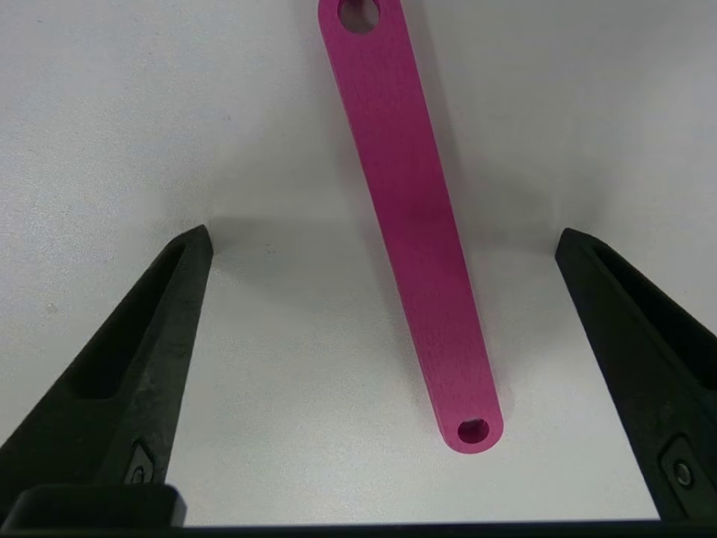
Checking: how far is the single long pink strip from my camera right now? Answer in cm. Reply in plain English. Seen from the camera, the single long pink strip lies at a depth of 11.9 cm.
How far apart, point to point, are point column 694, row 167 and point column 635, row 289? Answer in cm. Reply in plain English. Going straight from point column 694, row 167 to point column 635, row 289 covers 4.7 cm.
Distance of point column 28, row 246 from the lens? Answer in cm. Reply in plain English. Seen from the camera, point column 28, row 246 lies at a depth of 12.4 cm.
